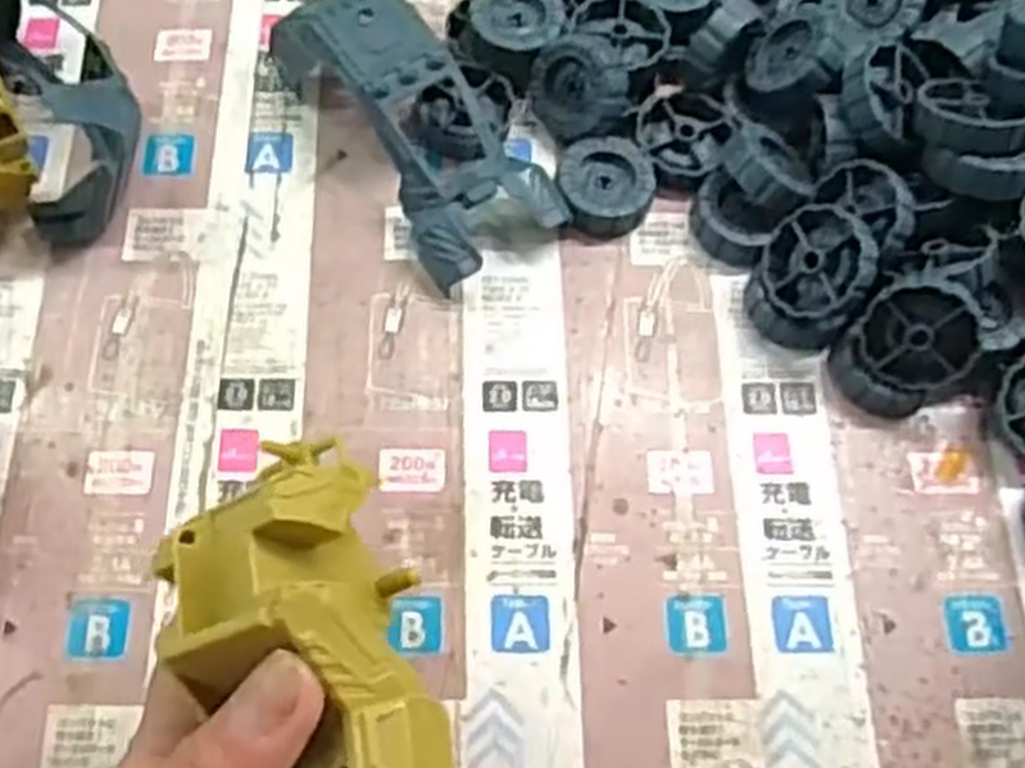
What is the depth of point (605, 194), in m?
0.43
